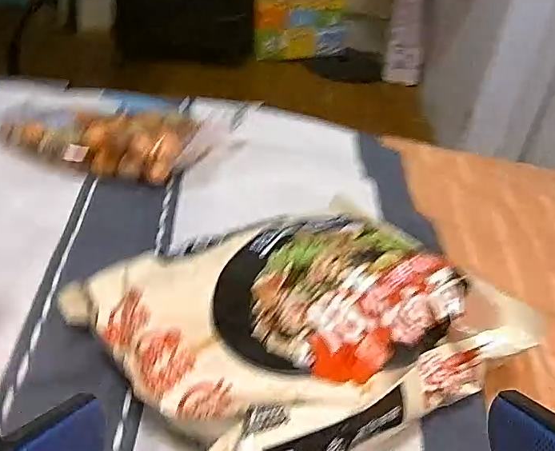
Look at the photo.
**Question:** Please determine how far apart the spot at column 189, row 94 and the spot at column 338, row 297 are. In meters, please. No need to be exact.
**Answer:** Approximately 1.26 m.

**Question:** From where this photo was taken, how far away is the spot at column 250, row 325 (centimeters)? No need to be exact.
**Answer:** Roughly 23 cm from the viewpoint.

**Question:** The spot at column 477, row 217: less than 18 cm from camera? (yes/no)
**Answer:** no

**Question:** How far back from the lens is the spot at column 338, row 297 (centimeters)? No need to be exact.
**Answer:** 24 cm from the camera.

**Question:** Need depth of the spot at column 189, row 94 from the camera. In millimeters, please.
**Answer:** About 1424 mm from the camera.

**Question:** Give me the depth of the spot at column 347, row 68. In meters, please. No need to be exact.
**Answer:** It's about 1.65 m away.

